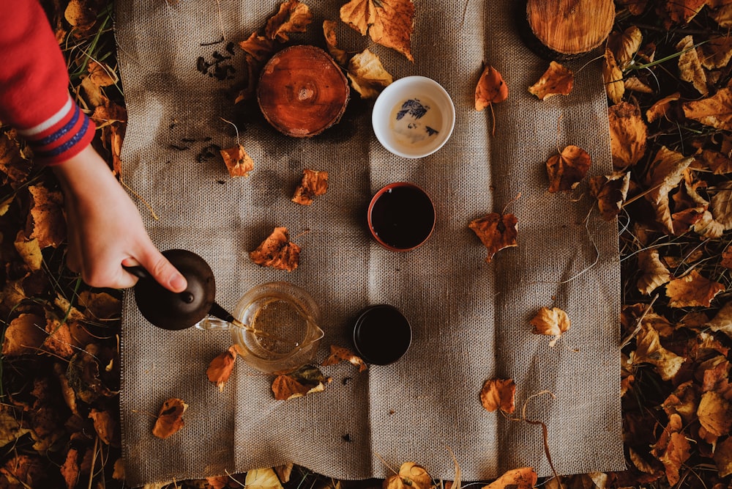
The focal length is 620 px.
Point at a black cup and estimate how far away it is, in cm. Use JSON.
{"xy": [381, 334], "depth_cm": 69.8}
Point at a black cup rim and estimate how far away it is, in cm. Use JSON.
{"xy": [384, 191], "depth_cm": 70.5}
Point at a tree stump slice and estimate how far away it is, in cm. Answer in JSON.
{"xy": [302, 91], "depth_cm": 68.8}
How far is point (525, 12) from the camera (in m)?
0.695
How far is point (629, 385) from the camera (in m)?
0.728
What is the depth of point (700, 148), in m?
0.742
